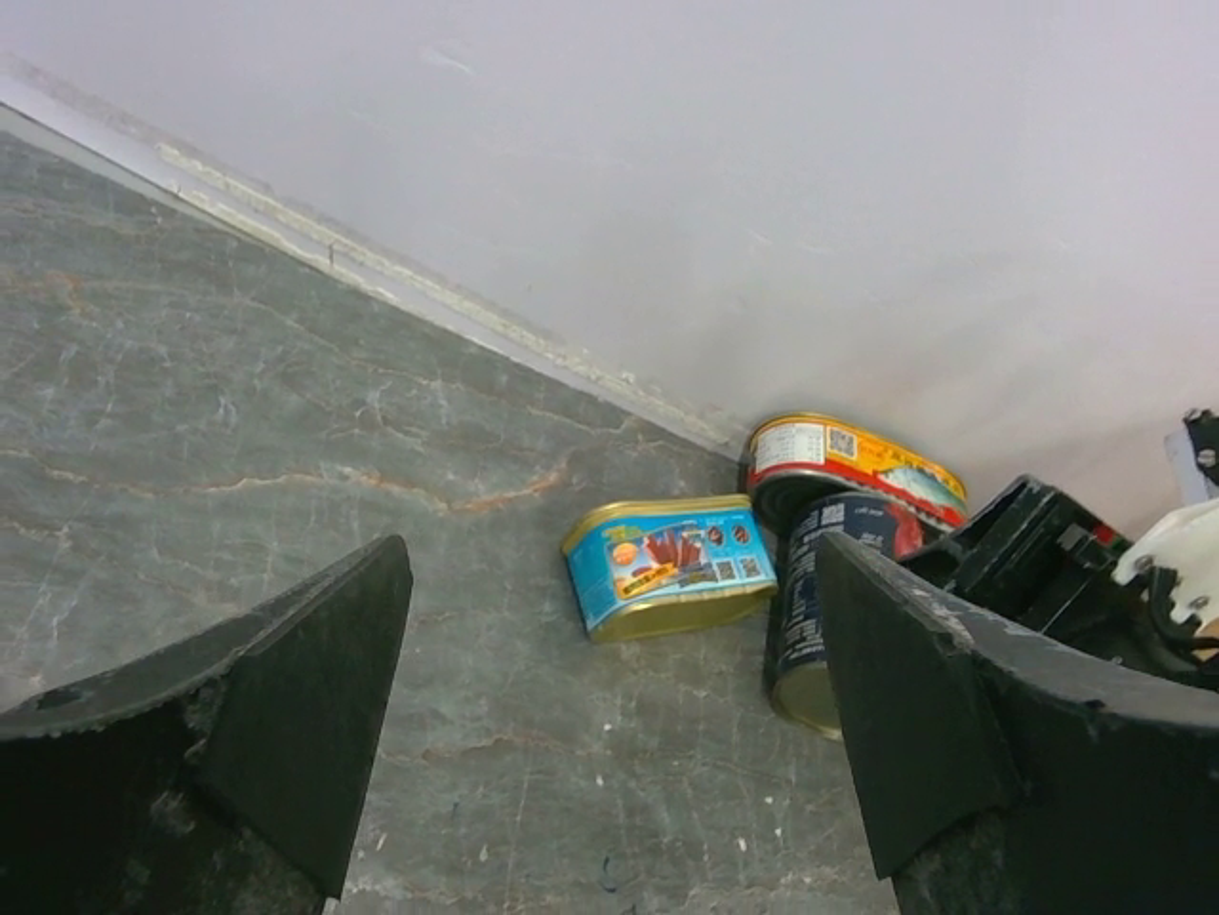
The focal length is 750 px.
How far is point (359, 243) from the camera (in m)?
0.427
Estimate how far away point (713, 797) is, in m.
0.340
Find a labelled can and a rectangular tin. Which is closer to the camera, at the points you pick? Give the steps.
Labelled can: at (806, 456), depth ≈ 41.1 cm
Rectangular tin: at (679, 563), depth ≈ 34.2 cm
Depths: 34.2 < 41.1
Closer: rectangular tin
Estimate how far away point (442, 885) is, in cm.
27.5
